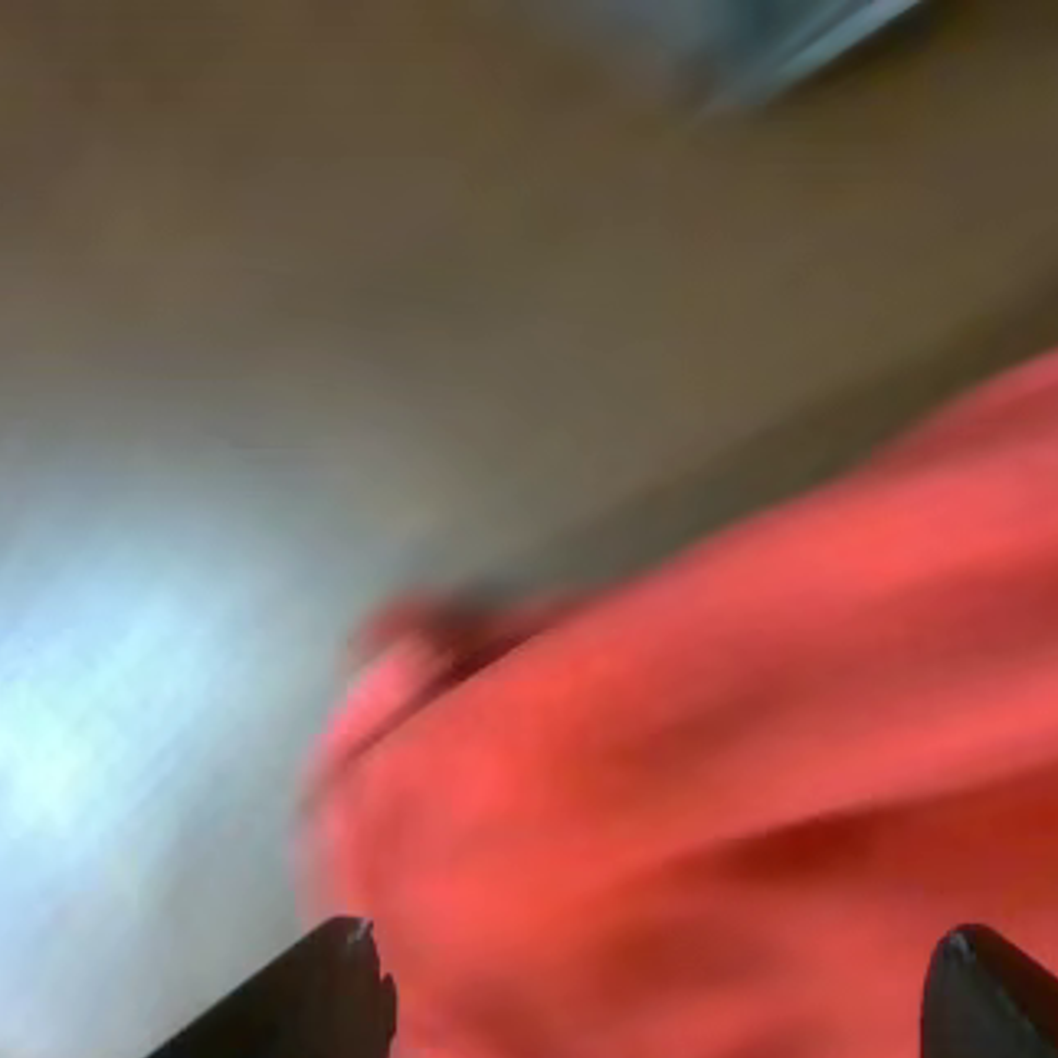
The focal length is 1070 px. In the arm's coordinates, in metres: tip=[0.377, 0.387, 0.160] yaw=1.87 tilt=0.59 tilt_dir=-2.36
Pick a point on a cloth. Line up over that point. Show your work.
Cloth: pixel (1013, 689)
Spot straight below the gripper: (854, 802)
Error right in the image ~ 0.034 m
Error up in the image ~ 0.026 m
Image right, in the arm's axes = (cos(yaw), sin(yaw)) = (cos(1.87), sin(1.87)) = (-0.295, 0.956)
Image up, in the arm's axes = (-sin(yaw), cos(yaw)) = (-0.956, -0.295)
Move = error right * image right + error up * image up = 0.034 * (-0.295, 0.956) + 0.026 * (-0.956, -0.295) = (-0.035, 0.025) m
Goal = tip + move = (0.377, 0.387) + (-0.035, 0.025) = (0.342, 0.412) m
Length of the move = sqrt((-0.035)**2 + 0.025**2) = 0.043 m
Already lined up (within 0.02 m)? 0.043 >= 0.02, so no
